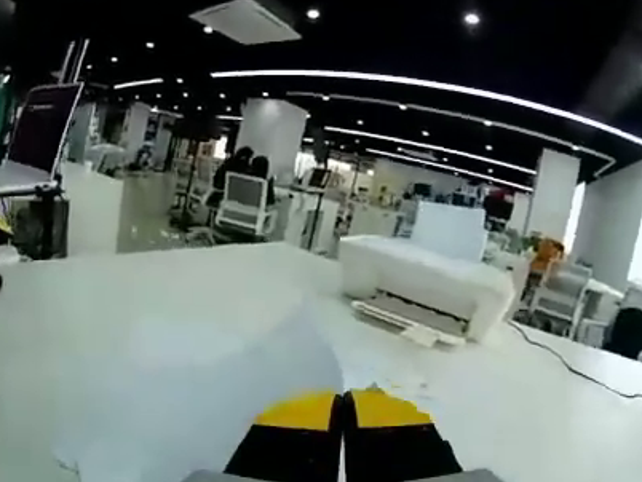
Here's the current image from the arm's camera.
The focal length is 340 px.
**How far apart are the spot at pixel (251, 216) and the spot at pixel (227, 24) in real space, point to point?**
2.07 meters

**the depth at the spot at pixel (317, 235)?**
4.26 meters

**Can you estimate how far the spot at pixel (558, 264) is from the spot at pixel (317, 235)?**
2.82 meters

**Less than 0.6 meters between the lens and the spot at pixel (334, 388)? True or false?**
true

**What's the z-distance of the spot at pixel (251, 216) from the camera?**
3.21 meters

